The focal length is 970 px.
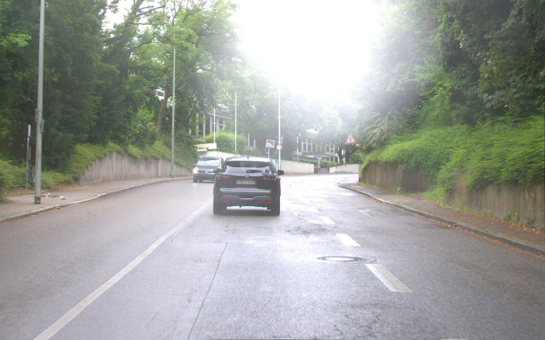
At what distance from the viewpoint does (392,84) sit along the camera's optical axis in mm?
48569

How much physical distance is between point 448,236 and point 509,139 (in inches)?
154

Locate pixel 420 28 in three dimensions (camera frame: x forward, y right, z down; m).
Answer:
(47.75, 7.35, -6.75)

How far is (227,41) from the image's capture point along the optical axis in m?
71.9

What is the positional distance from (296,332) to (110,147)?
4310 cm

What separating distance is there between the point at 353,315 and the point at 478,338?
160cm

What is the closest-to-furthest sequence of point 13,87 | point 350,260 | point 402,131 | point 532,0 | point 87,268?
point 87,268, point 350,260, point 532,0, point 13,87, point 402,131

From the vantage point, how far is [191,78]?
238 ft

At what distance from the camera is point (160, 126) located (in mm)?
67587

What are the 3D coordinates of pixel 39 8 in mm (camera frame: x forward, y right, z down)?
(36408, -8655, -5871)

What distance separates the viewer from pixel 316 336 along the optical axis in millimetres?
8563

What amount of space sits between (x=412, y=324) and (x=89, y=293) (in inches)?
151

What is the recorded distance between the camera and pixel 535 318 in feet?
32.3

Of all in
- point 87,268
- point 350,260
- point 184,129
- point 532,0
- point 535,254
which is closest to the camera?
point 87,268

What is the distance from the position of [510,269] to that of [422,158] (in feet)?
92.3

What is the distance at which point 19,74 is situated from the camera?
36185 millimetres

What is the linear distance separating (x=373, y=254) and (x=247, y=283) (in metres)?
4.72

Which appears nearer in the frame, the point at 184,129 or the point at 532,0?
the point at 532,0

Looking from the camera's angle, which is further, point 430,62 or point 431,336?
point 430,62

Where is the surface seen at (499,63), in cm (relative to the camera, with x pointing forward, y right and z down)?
(2740, 644, -290)

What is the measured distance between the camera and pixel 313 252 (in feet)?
53.8

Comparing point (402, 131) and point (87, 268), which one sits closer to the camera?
point (87, 268)

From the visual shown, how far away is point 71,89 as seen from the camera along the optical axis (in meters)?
42.3
